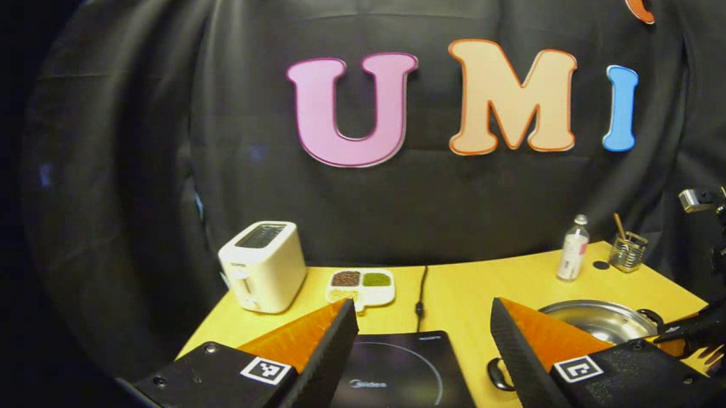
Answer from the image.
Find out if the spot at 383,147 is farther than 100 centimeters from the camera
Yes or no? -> No
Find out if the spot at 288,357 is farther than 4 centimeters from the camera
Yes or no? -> Yes
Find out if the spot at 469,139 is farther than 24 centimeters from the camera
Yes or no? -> Yes
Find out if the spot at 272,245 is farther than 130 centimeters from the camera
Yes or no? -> No
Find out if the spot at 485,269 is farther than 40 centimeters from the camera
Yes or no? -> Yes
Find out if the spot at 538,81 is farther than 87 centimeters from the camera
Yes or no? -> No
